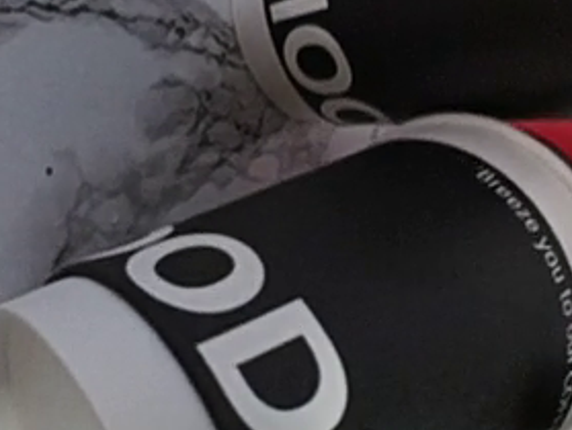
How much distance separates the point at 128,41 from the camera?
150 mm

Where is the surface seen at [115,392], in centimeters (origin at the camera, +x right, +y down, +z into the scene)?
(-2.0, 2.1, 7.9)

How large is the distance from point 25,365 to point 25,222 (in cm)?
4.4

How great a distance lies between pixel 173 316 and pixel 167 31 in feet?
0.308

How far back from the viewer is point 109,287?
0.089 m

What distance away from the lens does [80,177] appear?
0.138m

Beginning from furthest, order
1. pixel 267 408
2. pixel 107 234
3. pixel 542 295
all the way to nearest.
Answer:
1. pixel 107 234
2. pixel 542 295
3. pixel 267 408

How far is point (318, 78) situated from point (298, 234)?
0.081 meters

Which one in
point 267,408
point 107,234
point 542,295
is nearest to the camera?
point 267,408

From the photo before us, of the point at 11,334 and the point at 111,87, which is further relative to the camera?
the point at 111,87

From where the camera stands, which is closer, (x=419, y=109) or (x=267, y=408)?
(x=267, y=408)

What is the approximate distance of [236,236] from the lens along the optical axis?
99 millimetres

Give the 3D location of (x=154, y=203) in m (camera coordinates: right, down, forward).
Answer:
(-0.030, -0.002, 0.155)

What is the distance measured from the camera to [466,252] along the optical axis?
0.343 feet

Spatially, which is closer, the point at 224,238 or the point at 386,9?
the point at 224,238

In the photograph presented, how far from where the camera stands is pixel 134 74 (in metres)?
0.152

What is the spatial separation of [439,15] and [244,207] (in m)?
0.068

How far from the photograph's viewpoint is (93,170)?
0.141 metres

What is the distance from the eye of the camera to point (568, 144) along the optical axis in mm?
301

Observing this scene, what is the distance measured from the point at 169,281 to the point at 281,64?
0.097 m

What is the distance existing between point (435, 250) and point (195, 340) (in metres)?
0.040

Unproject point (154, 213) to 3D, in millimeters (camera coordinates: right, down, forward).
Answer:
(-30, 0, 155)

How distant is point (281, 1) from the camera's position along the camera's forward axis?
16.5 centimetres
